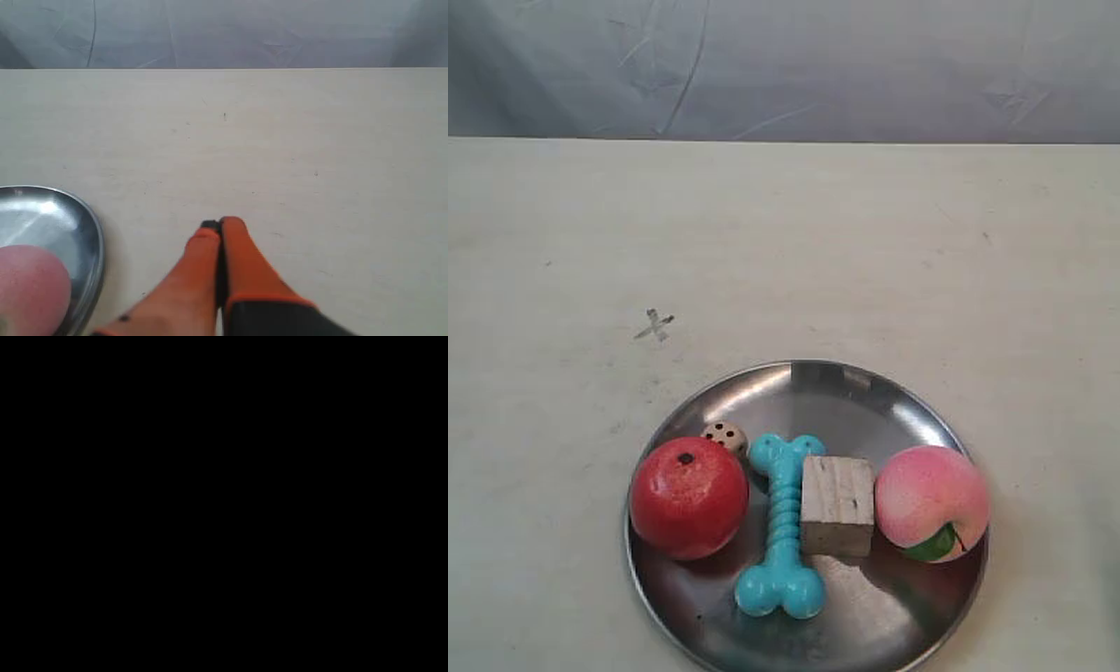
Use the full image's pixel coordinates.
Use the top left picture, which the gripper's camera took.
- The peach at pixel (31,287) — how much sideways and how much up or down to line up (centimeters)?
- 13.5 cm left and 10.4 cm down.
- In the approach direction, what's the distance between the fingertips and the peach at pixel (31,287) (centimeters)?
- About 9.9 cm.
